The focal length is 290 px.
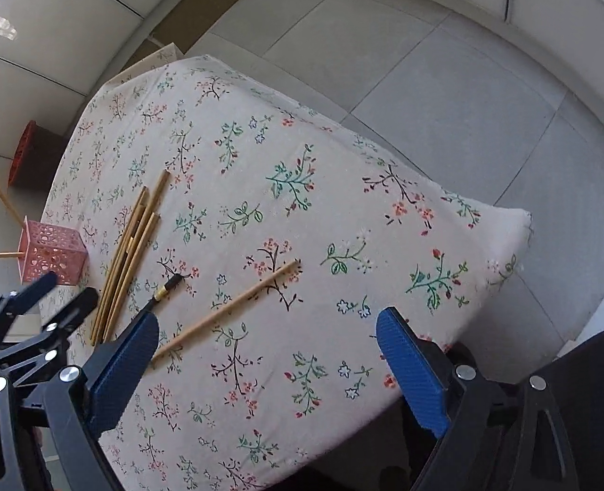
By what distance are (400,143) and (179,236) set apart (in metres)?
0.383

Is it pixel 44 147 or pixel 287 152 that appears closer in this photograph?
pixel 287 152

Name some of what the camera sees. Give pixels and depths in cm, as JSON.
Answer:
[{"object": "red basket", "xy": [26, 154], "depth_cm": 60.1}, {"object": "floral tablecloth", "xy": [320, 216], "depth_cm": 21.4}, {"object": "single wooden chopstick", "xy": [226, 310], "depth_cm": 23.4}]

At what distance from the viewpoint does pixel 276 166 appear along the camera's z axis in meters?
0.234

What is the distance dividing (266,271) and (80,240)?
0.345 metres

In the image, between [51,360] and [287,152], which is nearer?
[51,360]

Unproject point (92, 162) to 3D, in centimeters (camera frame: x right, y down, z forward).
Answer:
(-34.0, -13.5, 37.1)

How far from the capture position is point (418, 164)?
0.442 meters

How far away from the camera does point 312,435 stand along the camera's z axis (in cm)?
19.6

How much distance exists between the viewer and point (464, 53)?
411mm

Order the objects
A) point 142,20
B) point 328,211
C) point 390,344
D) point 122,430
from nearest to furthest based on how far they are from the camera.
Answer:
point 390,344 < point 328,211 < point 122,430 < point 142,20

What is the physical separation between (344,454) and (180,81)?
66.2 centimetres

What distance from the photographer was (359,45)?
498 mm

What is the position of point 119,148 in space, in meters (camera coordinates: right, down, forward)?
(-0.260, -0.141, 0.343)

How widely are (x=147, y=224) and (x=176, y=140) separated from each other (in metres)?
0.100

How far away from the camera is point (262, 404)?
0.706 ft

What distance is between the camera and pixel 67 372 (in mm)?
59

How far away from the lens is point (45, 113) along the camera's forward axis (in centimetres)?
73.9
